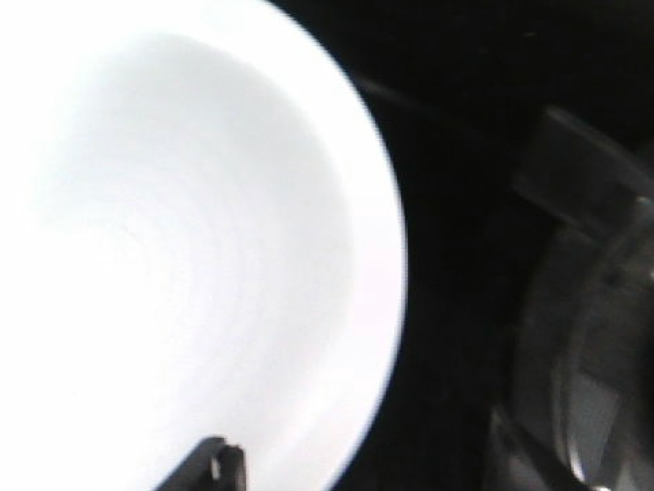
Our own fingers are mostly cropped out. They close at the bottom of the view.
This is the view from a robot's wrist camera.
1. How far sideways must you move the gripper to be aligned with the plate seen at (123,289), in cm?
About 7.4 cm to the left, I think.
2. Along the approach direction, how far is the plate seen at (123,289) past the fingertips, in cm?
Something like 9.7 cm.
